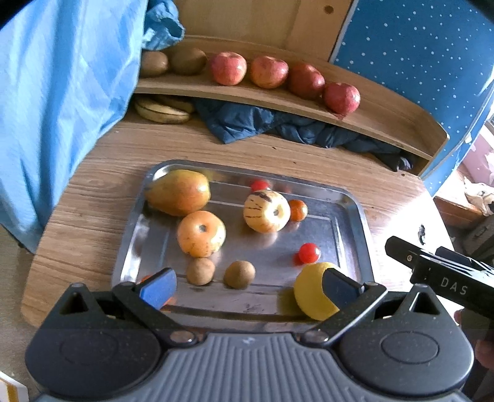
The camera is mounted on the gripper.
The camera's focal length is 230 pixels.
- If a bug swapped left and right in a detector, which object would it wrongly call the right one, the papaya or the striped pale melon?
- The papaya
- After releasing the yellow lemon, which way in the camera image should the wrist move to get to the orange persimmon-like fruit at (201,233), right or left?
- Left
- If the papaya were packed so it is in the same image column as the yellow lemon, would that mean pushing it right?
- Yes
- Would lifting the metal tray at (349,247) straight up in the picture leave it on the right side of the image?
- Yes
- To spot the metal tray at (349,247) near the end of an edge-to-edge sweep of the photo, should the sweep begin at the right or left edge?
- Left
